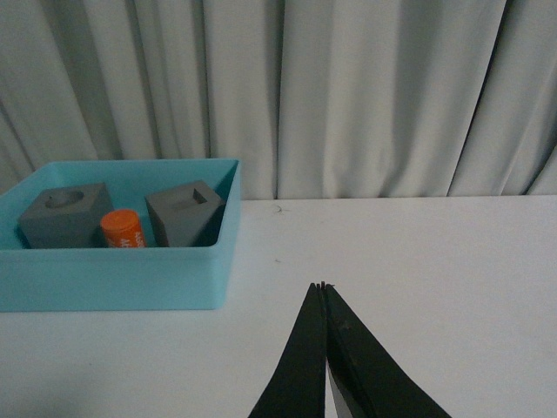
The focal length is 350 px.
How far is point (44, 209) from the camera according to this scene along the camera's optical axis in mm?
469

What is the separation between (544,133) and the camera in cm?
59.0

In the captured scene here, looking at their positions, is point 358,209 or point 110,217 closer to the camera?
point 110,217

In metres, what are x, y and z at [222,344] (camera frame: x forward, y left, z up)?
(0.385, 0.063, -0.146)

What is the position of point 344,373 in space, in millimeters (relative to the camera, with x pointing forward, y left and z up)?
(73, -14, -34)

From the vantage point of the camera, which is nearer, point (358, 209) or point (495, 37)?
point (495, 37)

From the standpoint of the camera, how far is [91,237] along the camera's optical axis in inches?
19.14

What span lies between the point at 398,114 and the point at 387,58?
93 millimetres

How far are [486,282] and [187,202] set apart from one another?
0.429 metres

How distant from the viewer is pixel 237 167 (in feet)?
1.731

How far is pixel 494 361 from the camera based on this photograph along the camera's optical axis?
0.365m

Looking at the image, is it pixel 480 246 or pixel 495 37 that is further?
pixel 480 246

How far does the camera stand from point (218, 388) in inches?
13.43

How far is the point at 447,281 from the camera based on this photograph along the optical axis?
469mm

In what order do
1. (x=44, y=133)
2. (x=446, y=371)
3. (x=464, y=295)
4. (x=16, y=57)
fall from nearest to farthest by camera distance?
(x=446, y=371) < (x=464, y=295) < (x=16, y=57) < (x=44, y=133)

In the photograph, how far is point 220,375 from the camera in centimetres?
35.3

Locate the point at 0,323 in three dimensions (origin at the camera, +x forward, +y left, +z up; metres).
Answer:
(0.414, 0.336, -0.133)

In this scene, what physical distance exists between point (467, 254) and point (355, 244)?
16.6 cm

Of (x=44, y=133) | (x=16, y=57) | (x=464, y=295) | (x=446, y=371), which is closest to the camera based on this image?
(x=446, y=371)

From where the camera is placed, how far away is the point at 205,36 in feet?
1.591

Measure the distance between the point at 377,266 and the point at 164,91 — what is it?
0.410 metres

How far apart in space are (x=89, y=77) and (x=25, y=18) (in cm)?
9.9

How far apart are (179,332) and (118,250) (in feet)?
0.387
